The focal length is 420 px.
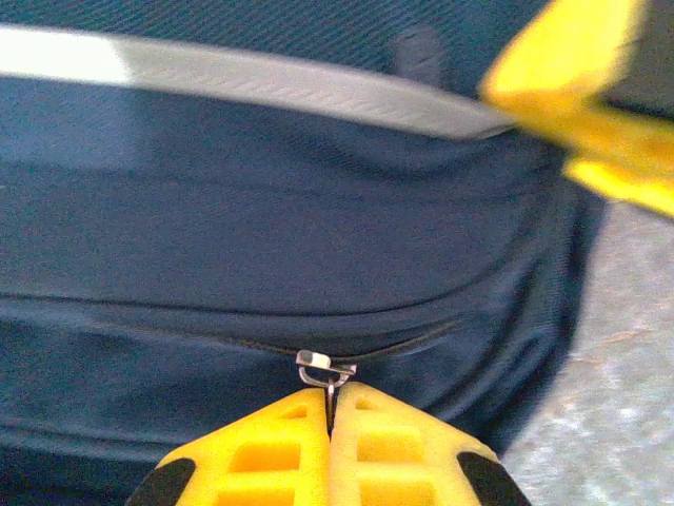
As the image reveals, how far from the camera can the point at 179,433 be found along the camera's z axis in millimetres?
129

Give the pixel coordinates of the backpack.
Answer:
(263,232)

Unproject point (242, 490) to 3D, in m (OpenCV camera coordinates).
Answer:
(-0.013, 0.035, 0.061)

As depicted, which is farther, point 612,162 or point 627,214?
point 627,214

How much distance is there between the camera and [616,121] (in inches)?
2.86

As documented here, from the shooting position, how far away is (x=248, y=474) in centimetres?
6.1

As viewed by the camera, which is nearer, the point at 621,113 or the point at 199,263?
the point at 621,113

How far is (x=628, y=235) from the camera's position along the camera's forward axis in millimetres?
199

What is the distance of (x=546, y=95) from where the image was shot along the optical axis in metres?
0.080

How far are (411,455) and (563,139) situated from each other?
0.243ft

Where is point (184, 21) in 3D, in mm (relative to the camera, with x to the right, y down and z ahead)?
(-35, -56, 98)

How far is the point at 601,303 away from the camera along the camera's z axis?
0.188 metres

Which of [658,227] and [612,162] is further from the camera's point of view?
[658,227]

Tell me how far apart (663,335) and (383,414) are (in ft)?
0.593

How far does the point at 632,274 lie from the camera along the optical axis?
194 millimetres

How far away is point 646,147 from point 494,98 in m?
0.034

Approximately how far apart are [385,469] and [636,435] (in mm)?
173

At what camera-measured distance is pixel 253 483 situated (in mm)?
60
